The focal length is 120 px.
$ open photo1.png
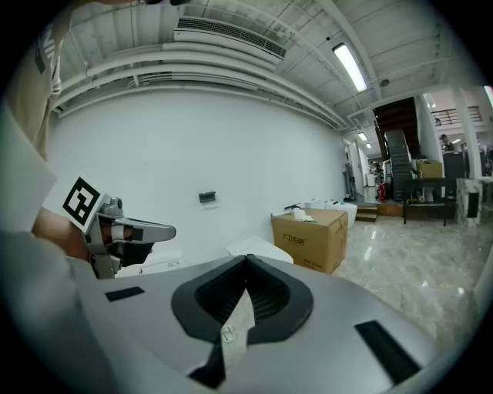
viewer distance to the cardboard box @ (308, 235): 1.09 metres
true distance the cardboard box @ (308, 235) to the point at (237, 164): 1.14 metres
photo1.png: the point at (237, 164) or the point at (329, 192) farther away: The point at (329, 192)
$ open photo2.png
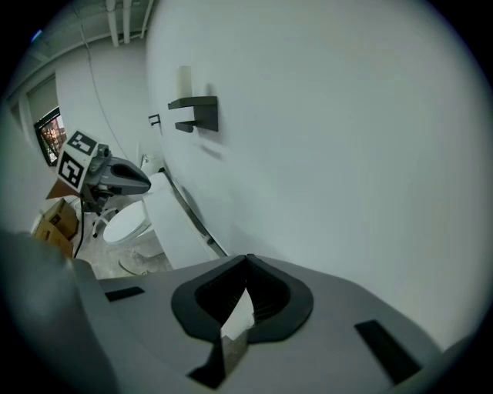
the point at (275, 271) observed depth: 0.07 metres
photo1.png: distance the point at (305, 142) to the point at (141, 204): 2.82 metres
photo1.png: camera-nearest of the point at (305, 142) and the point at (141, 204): The point at (141, 204)
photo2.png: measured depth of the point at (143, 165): 1.20 metres
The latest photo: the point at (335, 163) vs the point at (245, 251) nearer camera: The point at (335, 163)
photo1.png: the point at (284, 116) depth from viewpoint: 1.86 metres
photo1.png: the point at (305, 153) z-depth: 2.07 metres
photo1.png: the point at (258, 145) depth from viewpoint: 1.56 metres
